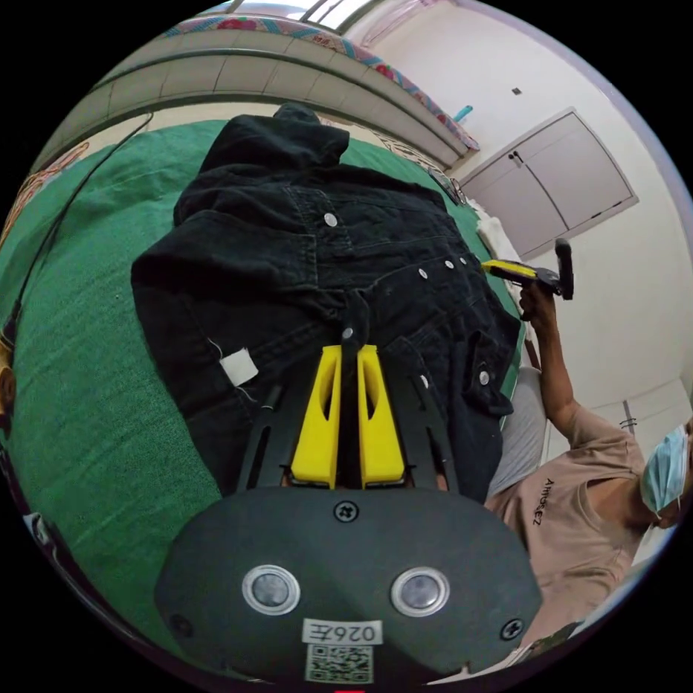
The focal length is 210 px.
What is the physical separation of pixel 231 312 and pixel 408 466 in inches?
5.70

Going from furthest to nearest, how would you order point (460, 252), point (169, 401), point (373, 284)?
point (460, 252)
point (373, 284)
point (169, 401)

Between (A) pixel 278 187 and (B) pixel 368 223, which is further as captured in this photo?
(B) pixel 368 223

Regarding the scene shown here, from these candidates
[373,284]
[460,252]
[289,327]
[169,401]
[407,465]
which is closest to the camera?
[407,465]

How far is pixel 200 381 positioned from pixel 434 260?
1.164 ft

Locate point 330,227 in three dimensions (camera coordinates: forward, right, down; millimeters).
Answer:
(217, -19, -136)

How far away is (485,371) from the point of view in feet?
0.947

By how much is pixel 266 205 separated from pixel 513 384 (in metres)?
0.569

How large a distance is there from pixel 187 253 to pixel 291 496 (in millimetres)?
147

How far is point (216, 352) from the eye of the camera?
126mm

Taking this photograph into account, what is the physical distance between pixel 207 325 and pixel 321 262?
119 millimetres

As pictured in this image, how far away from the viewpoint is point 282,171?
0.195 m

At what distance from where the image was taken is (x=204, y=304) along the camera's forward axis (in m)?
0.125

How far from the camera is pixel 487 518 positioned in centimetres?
3.9

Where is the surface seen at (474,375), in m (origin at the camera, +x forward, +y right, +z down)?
(0.265, 0.183, 0.041)

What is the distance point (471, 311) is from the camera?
1.101ft

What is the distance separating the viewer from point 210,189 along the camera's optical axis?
123 millimetres

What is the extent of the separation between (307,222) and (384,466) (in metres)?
0.222

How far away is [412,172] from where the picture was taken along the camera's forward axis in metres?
0.455

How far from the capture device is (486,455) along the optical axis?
22.9 cm

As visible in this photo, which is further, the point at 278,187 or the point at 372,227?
the point at 372,227

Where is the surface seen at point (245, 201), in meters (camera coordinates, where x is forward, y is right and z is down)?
(0.142, -0.087, -0.123)

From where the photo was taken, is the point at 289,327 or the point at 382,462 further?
the point at 289,327
